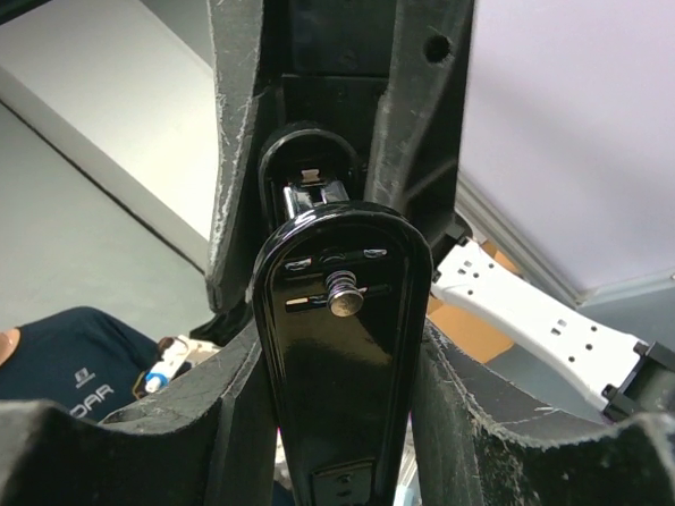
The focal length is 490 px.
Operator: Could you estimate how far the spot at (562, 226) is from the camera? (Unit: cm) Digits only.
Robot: 71.9
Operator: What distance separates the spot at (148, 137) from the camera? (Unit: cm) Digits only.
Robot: 270.0
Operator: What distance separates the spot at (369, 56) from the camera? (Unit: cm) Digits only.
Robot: 16.8
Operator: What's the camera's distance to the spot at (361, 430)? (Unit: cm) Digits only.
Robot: 12.8
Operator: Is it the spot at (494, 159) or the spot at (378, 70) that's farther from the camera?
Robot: spot at (494, 159)
